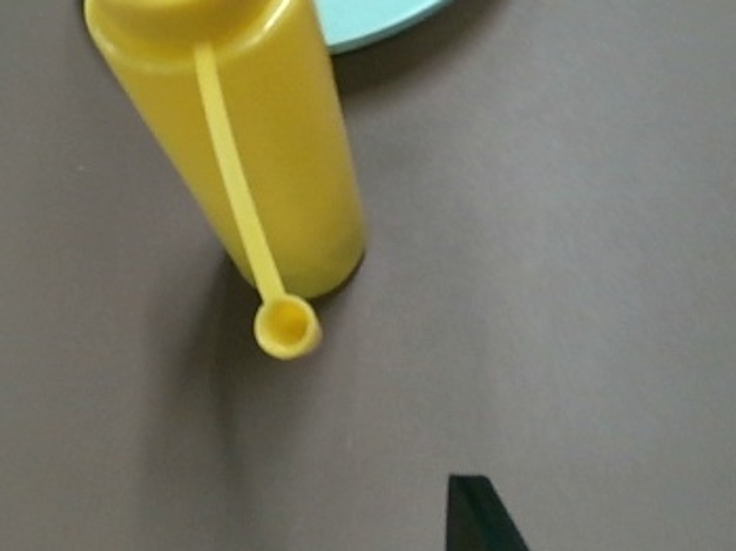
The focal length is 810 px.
- How much should the hand move in the plane at right angles to the fingers to point right at the yellow squeeze bottle?
[A] left by 0.1 cm, then up by 9.6 cm [B] left by 0.1 cm, then down by 9.6 cm
- A
